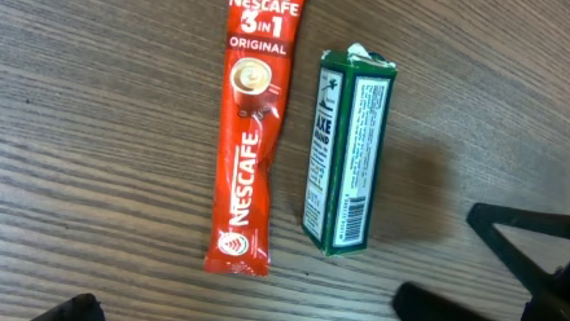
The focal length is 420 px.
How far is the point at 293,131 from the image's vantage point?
219 mm

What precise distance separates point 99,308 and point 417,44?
0.640 ft

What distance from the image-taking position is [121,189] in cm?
20.4

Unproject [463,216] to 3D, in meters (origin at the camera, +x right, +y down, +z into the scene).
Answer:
(0.120, 0.038, 0.274)

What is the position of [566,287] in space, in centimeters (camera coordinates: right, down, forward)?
(16.0, 7.2, 22.4)

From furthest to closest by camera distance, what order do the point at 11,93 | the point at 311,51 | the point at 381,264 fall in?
1. the point at 381,264
2. the point at 311,51
3. the point at 11,93

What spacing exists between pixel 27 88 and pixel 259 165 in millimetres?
101

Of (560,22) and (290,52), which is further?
(560,22)

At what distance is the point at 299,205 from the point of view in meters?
0.234

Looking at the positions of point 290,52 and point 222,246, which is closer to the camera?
point 290,52

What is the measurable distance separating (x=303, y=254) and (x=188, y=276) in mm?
65

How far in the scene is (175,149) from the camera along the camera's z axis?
204 millimetres

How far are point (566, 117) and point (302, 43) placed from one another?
0.198 m

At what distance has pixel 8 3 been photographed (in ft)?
0.552

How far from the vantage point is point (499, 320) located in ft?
1.055

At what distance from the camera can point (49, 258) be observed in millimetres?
205

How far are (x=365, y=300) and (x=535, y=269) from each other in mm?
105

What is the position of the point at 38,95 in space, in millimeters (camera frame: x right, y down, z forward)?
(-101, -27, 181)

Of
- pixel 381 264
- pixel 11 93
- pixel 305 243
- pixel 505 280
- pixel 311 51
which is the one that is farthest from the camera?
pixel 505 280

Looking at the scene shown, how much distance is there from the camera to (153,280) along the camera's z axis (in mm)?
223

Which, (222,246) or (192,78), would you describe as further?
(222,246)

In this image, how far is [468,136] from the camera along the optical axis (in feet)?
0.830

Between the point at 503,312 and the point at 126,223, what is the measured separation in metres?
0.289
